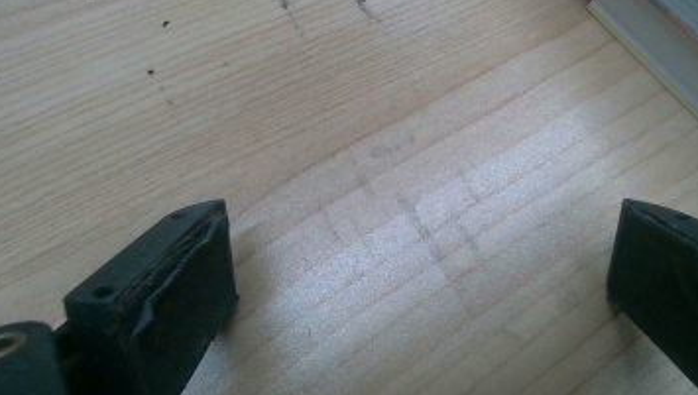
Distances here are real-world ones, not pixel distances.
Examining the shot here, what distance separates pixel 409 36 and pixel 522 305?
3.22 inches

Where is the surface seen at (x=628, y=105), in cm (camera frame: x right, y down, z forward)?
(7.7, -2.6, 11.3)

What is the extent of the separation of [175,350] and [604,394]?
3.43 inches

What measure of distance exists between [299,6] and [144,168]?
0.218 ft

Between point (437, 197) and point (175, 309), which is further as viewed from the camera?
point (437, 197)

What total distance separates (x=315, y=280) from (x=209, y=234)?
1.26 inches

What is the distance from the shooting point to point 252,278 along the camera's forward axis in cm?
10.4

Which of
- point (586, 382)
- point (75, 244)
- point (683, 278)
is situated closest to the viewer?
point (683, 278)

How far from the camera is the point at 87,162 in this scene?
11.8 cm

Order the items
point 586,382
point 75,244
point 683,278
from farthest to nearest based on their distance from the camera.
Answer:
1. point 75,244
2. point 586,382
3. point 683,278

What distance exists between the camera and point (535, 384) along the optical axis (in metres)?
0.091

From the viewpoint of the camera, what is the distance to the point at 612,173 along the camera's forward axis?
0.349 feet

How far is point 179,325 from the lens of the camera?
0.071 metres

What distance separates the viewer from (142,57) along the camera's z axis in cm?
12.9

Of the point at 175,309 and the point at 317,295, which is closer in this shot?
the point at 175,309

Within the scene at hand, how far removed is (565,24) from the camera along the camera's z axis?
124 mm

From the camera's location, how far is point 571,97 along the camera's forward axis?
11.5cm

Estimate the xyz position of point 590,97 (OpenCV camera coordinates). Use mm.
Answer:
(67, -28, 114)

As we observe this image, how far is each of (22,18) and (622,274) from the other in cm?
18.0

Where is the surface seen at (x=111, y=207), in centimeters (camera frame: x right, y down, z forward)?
(-6.1, 0.3, 11.3)

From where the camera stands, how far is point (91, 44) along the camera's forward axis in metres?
0.132

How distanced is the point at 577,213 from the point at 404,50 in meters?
0.066

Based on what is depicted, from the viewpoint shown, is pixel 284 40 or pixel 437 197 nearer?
pixel 437 197
